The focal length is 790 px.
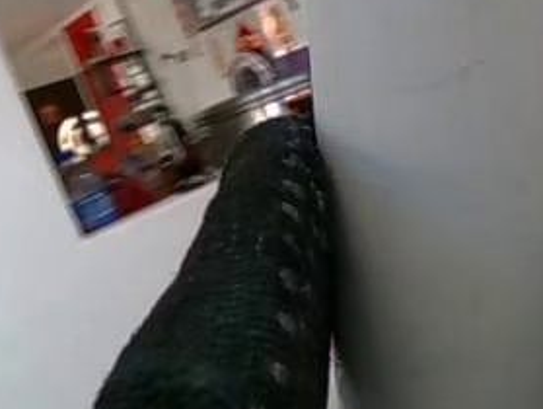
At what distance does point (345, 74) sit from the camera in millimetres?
81

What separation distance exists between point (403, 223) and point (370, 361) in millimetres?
15

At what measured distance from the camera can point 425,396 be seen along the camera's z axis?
0.260 ft

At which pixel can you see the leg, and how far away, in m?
(450, 148), 0.074 m

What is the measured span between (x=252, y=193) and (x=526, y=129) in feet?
0.09

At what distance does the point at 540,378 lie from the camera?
76 millimetres

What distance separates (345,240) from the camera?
0.269ft

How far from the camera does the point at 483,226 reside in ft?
0.24

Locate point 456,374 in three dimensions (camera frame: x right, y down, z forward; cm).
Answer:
(1.8, 1.7, 7.7)

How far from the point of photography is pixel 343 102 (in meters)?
0.08

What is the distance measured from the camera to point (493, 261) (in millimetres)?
74

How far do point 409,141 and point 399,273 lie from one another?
0.01 meters

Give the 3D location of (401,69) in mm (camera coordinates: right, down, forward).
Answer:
(13, -13, 75)

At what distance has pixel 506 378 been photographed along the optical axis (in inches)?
3.00
